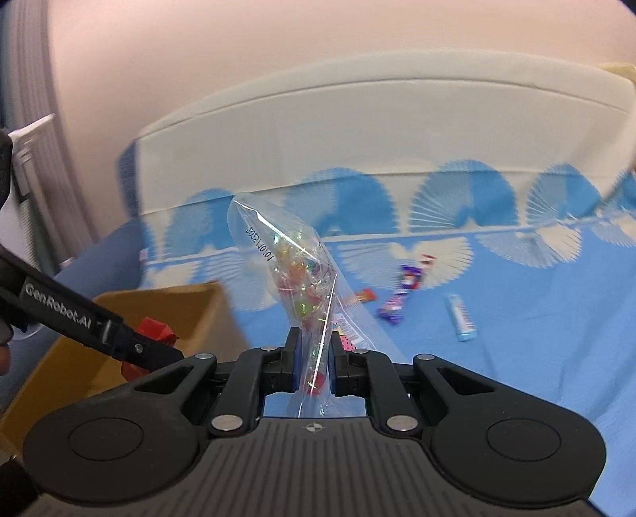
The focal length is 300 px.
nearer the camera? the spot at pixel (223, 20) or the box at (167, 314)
Should be the box at (167, 314).
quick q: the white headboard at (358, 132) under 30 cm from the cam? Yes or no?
no
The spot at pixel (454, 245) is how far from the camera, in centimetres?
56.6 cm or so.
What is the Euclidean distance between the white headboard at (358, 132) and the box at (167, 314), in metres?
Roughly 0.510 m in a straight line.
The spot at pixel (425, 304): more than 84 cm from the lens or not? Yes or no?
no
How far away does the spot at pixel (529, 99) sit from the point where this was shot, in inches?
Somewhere near 19.1 in.
